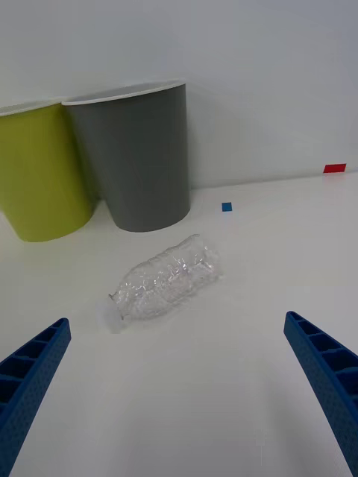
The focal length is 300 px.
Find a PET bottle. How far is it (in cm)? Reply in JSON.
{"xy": [168, 279], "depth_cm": 36.9}
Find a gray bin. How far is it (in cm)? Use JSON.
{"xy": [142, 164], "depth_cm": 46.0}
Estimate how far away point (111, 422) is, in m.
0.258
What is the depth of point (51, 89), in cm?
58.0
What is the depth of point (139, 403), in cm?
26.9
